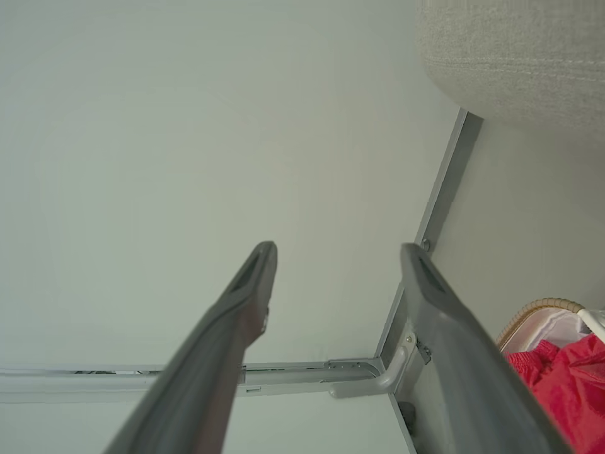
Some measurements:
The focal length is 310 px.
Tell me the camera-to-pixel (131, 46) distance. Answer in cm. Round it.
52

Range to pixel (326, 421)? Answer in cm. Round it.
73

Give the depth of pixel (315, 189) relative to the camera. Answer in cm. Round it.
67

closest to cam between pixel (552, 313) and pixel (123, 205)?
pixel (552, 313)

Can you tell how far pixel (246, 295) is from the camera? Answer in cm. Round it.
9

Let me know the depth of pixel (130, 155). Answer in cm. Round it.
59

